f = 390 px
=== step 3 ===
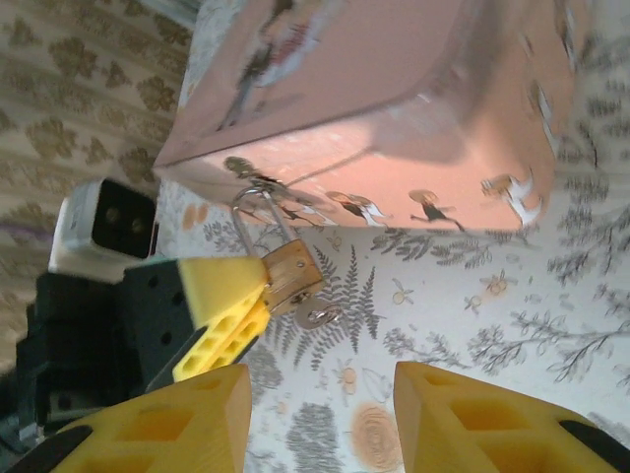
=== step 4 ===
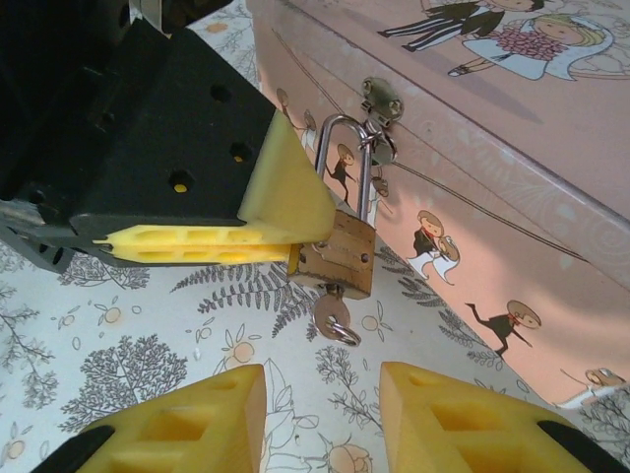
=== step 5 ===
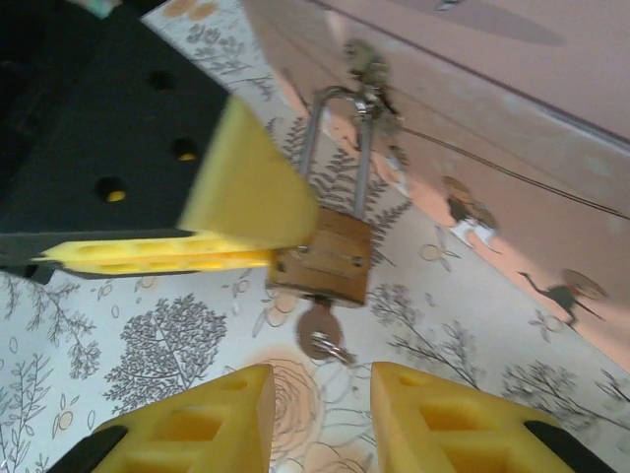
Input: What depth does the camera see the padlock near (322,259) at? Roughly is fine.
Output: About 0.11 m
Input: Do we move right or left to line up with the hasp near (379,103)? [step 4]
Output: Right
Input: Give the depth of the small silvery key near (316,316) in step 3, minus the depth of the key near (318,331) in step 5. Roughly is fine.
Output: 0.07 m
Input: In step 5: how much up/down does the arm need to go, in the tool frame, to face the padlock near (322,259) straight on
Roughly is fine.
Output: 0.02 m up
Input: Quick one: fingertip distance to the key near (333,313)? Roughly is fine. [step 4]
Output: About 0.03 m
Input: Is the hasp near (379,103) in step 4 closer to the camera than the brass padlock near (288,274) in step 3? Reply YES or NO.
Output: YES
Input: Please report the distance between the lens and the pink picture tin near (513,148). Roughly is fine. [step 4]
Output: About 0.11 m
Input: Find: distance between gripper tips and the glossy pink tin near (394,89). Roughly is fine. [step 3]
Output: About 0.09 m
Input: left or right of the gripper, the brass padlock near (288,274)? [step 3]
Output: Left
